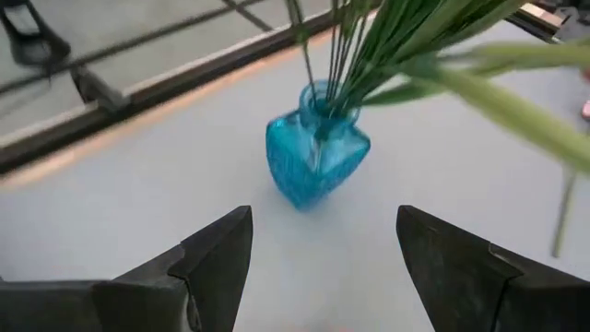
Please find the distance between the blue vase and the gripper's fingertips. Measure in inches. Leave out the unit.
5.0

